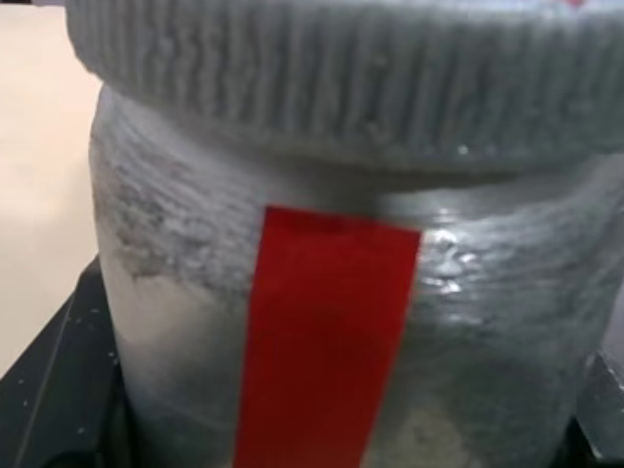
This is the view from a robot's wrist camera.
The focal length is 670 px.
point column 133, row 460 depth	6.5 cm
point column 121, row 453 depth	6.2 cm
camera depth of point column 148, row 119	5.4 cm
point column 545, row 314 camera range	5.7 cm
depth of point column 394, row 19	4.8 cm
distance camera to point column 109, row 462	5.9 cm
